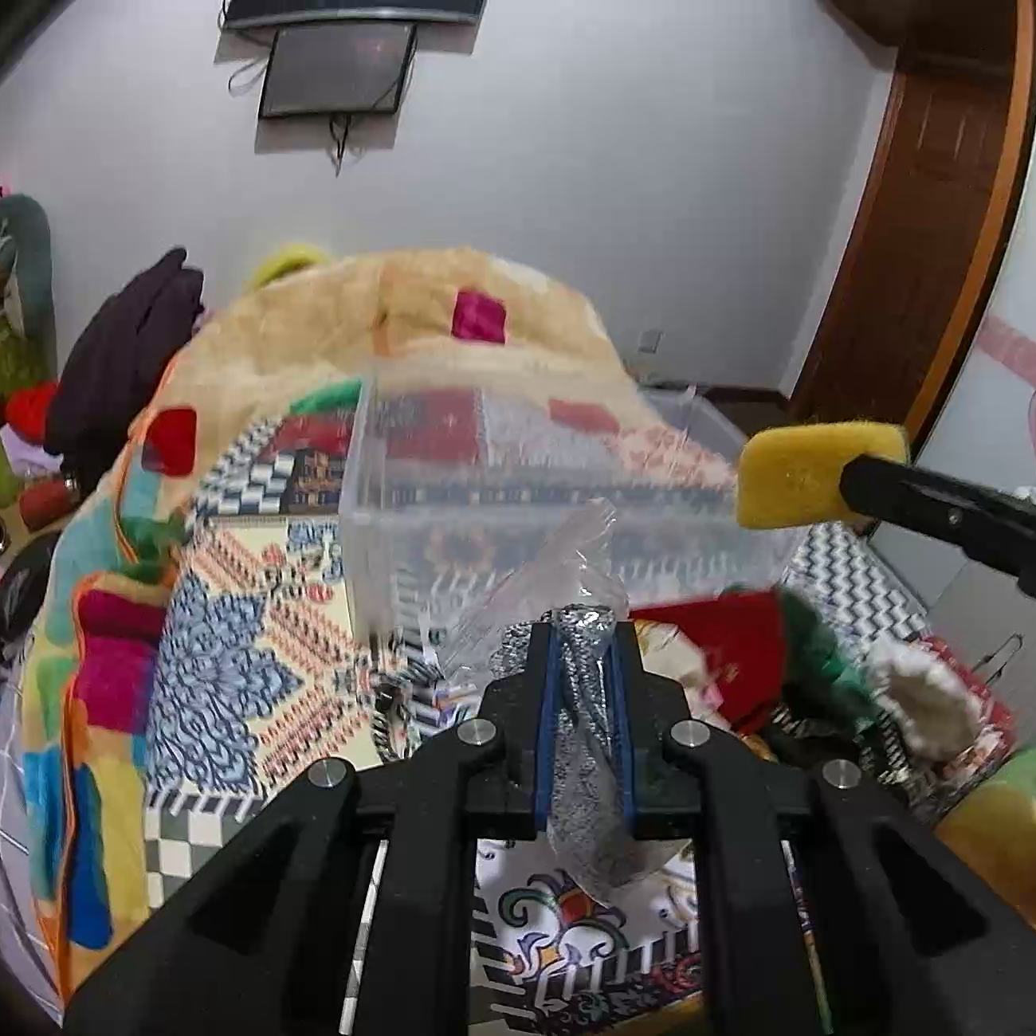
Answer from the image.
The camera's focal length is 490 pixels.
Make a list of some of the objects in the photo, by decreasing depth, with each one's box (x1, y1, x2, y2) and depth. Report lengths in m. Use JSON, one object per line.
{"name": "white cloth", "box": [865, 635, 983, 762], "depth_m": 0.213}
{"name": "clear plastic box", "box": [339, 382, 801, 641], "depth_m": 0.184}
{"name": "red cloth", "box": [632, 591, 786, 733], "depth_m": 0.178}
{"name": "dark green cloth", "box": [776, 587, 880, 735], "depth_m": 0.177}

